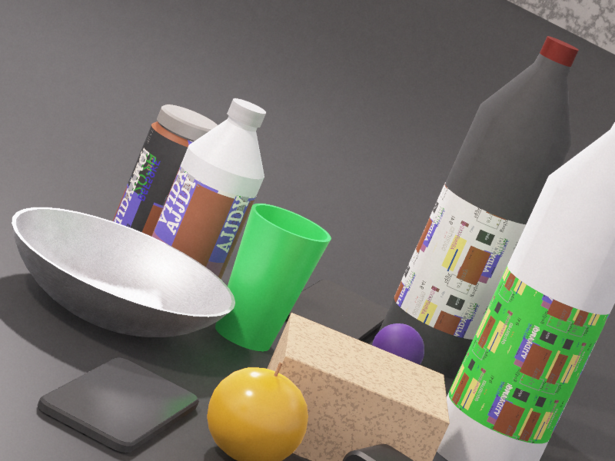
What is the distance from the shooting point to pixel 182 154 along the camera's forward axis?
1.676m

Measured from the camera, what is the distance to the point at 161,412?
132.8 cm

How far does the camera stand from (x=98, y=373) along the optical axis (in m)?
1.351

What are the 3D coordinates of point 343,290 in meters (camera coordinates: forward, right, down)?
(1.813, 0.034, 0.056)

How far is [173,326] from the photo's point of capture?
1.441m

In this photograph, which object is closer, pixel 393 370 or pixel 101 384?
pixel 101 384

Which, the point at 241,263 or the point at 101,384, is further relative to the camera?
the point at 241,263

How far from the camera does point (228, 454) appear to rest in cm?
131.5

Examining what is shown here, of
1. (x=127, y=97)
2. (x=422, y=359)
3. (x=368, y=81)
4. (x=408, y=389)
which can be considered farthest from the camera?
(x=368, y=81)

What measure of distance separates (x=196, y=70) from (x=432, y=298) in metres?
0.964

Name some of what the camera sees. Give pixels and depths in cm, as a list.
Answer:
- box [360, 394]: 136.7 cm
- cup [270, 274]: 153.9 cm

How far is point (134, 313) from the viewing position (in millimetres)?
1419

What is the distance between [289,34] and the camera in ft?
10.450

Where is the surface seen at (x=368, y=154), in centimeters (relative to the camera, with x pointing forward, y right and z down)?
(251.6, 8.0, -10.1)

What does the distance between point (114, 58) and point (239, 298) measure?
0.944m

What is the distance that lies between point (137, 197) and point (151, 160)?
0.035 meters

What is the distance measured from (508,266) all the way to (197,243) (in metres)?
0.270

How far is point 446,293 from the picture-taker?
1.686 metres
